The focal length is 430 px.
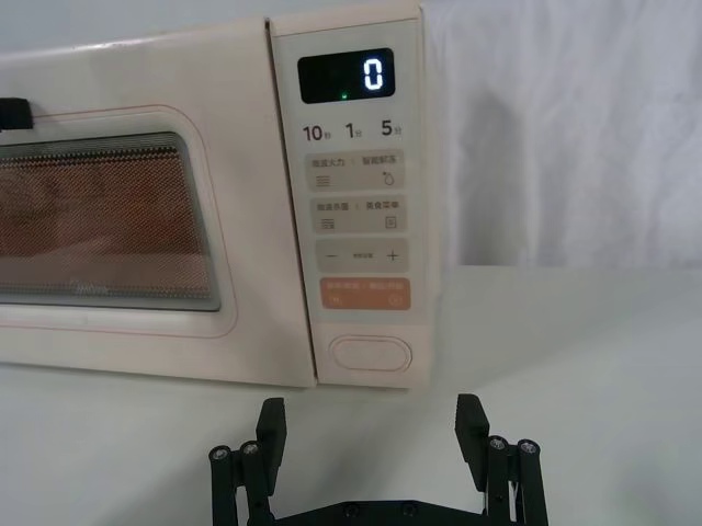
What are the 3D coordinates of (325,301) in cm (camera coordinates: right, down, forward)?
(-1.7, 2.4, 28.7)

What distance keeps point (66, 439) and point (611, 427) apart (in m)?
0.369

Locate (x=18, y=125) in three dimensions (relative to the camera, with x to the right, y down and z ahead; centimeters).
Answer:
(-21.3, -9.0, 27.4)

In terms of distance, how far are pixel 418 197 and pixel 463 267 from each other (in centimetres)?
28.7

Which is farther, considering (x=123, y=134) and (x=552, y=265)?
(x=552, y=265)

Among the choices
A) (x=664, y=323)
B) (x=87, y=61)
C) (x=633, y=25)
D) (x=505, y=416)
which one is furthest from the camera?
(x=633, y=25)

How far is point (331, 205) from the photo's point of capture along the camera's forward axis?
0.260 metres

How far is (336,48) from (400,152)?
0.064 m

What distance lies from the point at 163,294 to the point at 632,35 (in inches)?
21.60

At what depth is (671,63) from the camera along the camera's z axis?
1.547 feet

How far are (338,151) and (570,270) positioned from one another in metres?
0.358

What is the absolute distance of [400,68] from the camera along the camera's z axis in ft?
0.731

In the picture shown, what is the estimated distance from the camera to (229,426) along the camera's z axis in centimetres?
30.2

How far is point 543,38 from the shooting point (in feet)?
1.611

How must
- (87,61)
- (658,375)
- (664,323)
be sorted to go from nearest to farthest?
1. (87,61)
2. (658,375)
3. (664,323)

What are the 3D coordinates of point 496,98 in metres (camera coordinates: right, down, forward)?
(0.178, -0.205, 0.523)

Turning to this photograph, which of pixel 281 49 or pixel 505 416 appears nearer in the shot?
pixel 281 49

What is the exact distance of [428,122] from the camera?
236 millimetres

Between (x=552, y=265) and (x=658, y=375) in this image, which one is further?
(x=552, y=265)

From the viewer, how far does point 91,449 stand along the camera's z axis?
29.2 cm

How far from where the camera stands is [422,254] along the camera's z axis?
0.261 metres

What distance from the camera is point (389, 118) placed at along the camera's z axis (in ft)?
0.767

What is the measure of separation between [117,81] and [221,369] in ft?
0.686
